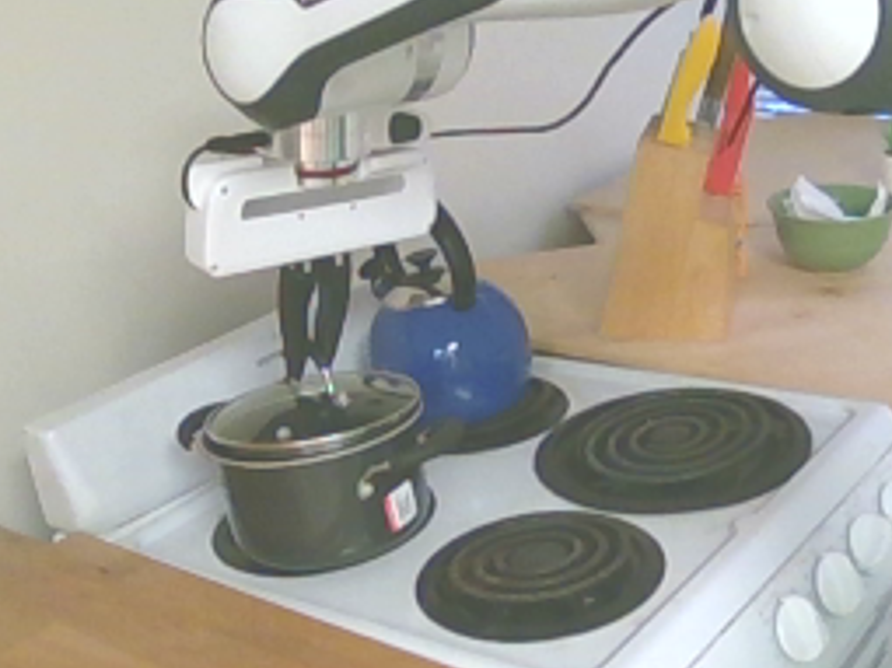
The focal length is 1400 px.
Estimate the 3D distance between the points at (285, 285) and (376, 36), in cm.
31.1
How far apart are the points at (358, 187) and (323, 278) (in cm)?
7.3
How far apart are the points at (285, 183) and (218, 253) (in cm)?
6.9
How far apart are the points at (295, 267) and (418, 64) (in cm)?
21.1
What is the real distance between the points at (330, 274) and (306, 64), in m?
0.26
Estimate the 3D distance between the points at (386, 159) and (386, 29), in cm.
26.0
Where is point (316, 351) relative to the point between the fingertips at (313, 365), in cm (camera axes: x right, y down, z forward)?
0.5, -1.0, -1.6
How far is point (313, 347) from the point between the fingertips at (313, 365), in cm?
2.4
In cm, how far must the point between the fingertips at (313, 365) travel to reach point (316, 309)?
5.2
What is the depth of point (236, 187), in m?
0.97
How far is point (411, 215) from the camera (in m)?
1.07
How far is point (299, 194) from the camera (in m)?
1.01
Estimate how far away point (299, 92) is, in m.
0.83
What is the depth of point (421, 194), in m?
1.07
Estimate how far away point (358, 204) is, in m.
1.04
